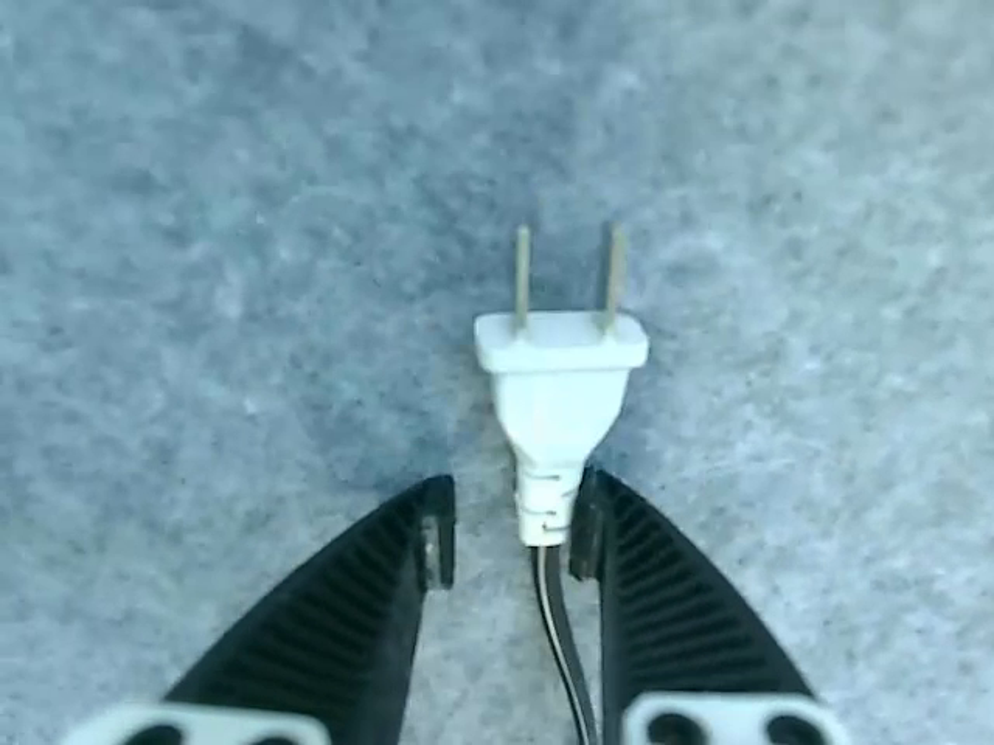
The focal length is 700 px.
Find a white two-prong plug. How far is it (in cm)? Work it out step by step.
Position in the image: (556, 365)
Opposite edges: (494, 396), (645, 361)
Apparent span = sqrt((645 - 494)^2 + (396 - 361)^2) = 155 px
True span ≈ 2.1 cm
Distance from the camera = focal length * true span / apparent span = 700 * 2.1 / 155 = 9.5 cm
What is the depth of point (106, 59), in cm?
9.0
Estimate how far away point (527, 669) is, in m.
0.130
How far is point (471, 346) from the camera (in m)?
0.105
